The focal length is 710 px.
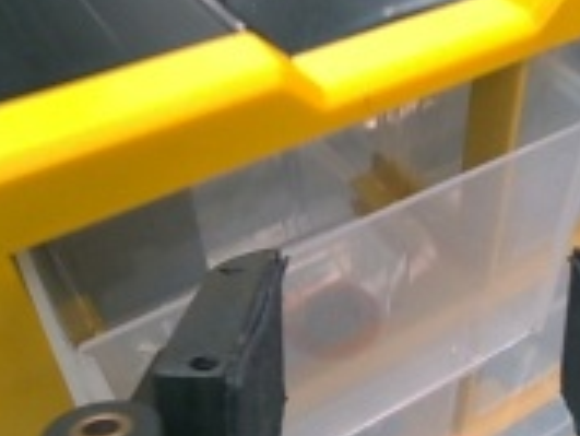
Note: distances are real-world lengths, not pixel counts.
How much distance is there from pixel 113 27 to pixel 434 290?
84mm

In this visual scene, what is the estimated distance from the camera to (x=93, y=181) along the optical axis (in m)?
0.120

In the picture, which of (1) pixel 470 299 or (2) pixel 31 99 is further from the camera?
(1) pixel 470 299

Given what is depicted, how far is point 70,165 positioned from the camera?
116mm

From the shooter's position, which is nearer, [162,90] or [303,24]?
[162,90]

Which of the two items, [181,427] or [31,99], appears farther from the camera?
[31,99]

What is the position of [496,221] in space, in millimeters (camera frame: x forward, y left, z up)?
(151, -45, -1)

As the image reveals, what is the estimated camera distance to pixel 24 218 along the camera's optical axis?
11.7 centimetres

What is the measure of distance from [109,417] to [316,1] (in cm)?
11.7

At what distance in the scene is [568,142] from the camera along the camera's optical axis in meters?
0.148

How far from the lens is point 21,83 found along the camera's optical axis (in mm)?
127

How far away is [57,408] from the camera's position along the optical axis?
14.1 centimetres

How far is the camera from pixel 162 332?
0.098m

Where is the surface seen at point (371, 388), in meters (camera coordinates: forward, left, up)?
(0.164, -0.019, -0.040)

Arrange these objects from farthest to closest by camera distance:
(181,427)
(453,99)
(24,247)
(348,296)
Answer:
(453,99)
(348,296)
(24,247)
(181,427)

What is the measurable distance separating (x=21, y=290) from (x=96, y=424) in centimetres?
5.9

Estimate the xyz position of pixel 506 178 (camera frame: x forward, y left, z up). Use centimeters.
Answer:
(14.4, -4.5, 0.8)

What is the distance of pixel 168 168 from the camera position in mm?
125

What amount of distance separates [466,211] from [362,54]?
3.8 centimetres

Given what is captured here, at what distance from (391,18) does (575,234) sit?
0.069 meters

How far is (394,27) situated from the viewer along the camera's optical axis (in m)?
0.151

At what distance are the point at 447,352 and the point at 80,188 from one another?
9.7 centimetres

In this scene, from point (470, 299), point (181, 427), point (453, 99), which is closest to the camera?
point (181, 427)
